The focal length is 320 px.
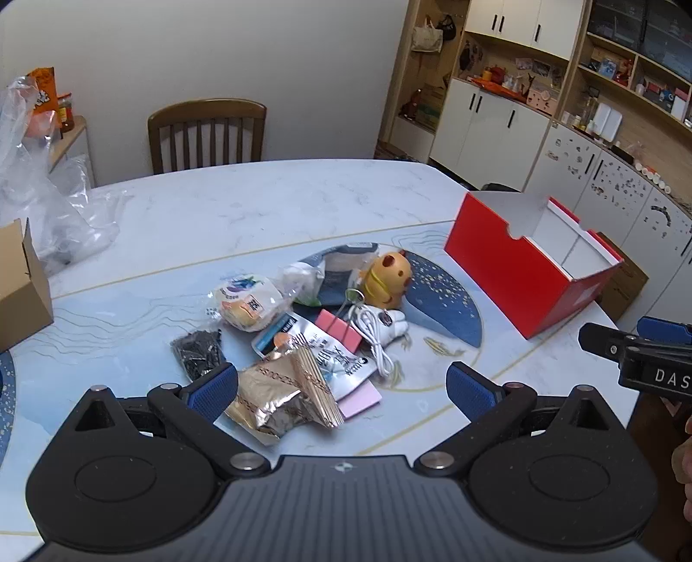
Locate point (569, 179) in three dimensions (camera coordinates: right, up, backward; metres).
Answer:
(1.480, 0.710, -1.637)

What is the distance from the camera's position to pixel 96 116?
783 mm

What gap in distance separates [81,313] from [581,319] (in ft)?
2.443

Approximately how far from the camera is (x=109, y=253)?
372 millimetres

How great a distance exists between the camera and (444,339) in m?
0.369

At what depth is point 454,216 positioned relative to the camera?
24.31 inches

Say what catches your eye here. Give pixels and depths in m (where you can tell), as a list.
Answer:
- pink binder clip (340, 330): 0.326 m
- gold foil pouch (277, 396): 0.234 m
- coiled white cable (376, 335)
- yellow spotted toy cat (386, 276): 0.342 m
- red box (525, 276): 0.378 m
- round wrapped bun (248, 302): 0.286 m

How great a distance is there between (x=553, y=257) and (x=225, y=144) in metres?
1.176

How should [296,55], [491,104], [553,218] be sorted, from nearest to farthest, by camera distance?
1. [553,218]
2. [296,55]
3. [491,104]

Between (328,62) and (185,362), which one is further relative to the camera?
(328,62)

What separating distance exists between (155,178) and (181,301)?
0.360 m

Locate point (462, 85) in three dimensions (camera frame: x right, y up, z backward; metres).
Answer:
(0.988, 1.660, -2.141)

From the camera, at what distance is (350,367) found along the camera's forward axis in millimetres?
298

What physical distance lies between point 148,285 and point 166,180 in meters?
0.302

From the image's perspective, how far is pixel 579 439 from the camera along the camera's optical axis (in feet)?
0.180

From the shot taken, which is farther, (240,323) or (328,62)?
(328,62)

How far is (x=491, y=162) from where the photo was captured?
7.136 ft

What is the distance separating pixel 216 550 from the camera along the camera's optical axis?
3.5 centimetres
